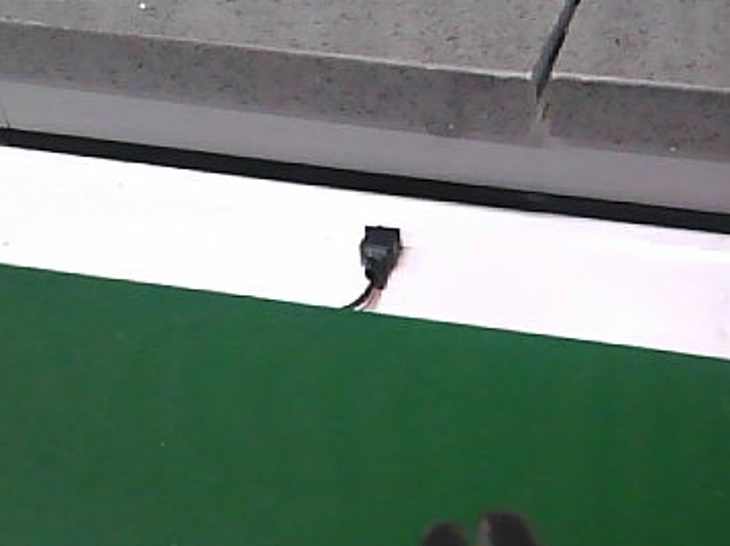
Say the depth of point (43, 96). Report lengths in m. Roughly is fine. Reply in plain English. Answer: Seen from the camera, point (43, 96) lies at a depth of 0.67 meters.
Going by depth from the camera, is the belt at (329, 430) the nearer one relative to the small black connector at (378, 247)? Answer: yes
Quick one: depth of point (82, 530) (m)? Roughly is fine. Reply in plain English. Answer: The distance from the camera to point (82, 530) is 0.37 meters.
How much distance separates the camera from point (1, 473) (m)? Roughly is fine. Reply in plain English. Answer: From where the picture was taken, point (1, 473) is about 0.39 meters away.
